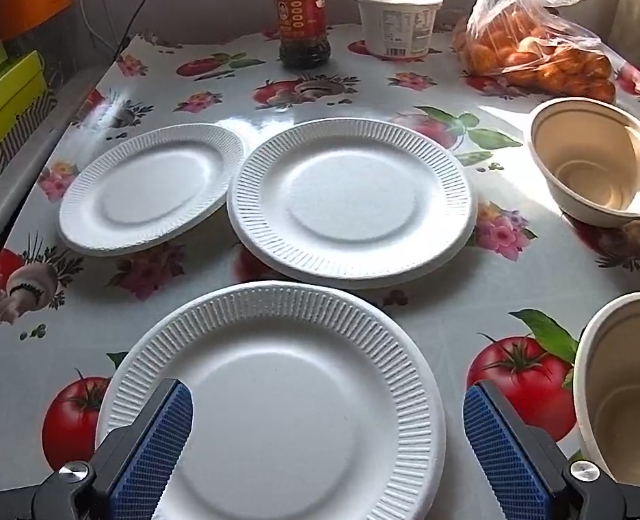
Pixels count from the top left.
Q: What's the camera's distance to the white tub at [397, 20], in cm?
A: About 45.4 centimeters.
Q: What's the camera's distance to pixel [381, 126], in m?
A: Around 0.342 meters.
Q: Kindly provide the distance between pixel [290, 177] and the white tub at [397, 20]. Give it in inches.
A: That's roughly 11.7 inches.
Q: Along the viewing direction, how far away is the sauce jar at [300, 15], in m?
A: Maybe 0.438 meters.
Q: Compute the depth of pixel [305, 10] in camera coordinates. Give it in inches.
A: Roughly 17.1 inches.
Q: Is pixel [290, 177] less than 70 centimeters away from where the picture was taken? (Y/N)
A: Y.
